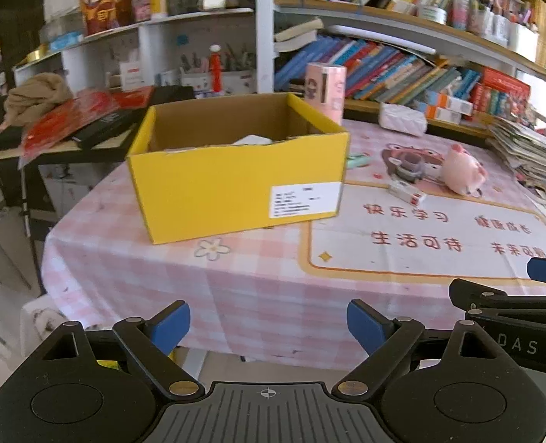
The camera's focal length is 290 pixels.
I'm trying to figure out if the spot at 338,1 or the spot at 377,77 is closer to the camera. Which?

The spot at 338,1

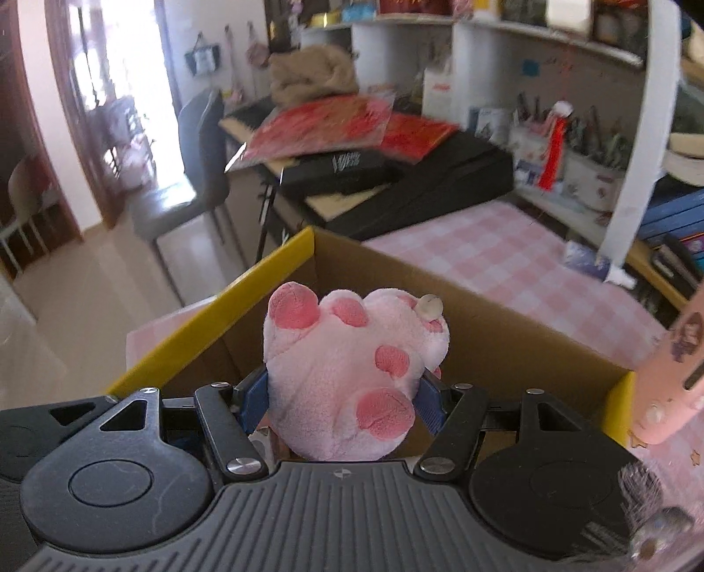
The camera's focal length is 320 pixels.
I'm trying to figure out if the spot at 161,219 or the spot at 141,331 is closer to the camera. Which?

The spot at 141,331

